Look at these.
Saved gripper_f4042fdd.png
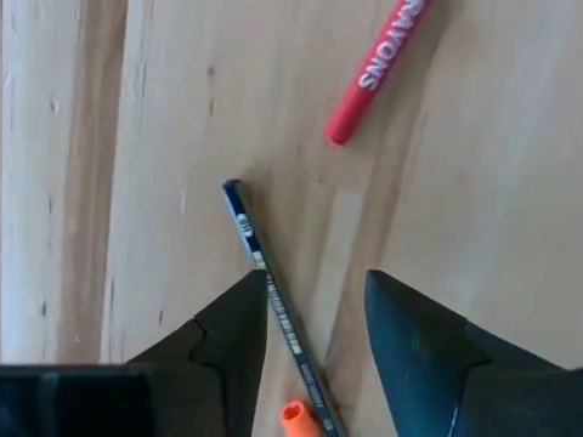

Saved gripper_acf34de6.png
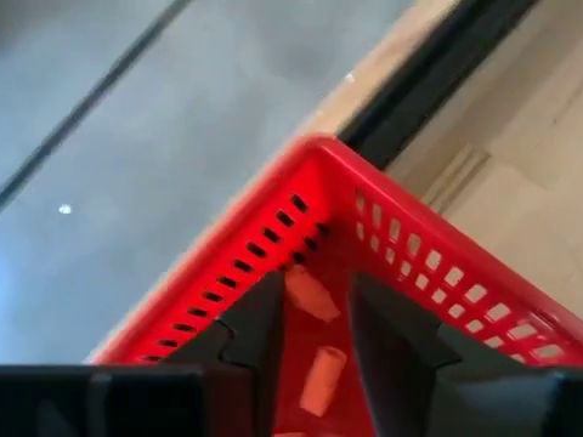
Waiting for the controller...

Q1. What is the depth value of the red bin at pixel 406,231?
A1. Around 11.0 cm

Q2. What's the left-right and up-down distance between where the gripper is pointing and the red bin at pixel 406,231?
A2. Right 2.3 cm, up 1.5 cm

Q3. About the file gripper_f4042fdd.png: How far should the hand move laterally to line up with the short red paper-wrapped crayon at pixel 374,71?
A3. Right 1.7 cm

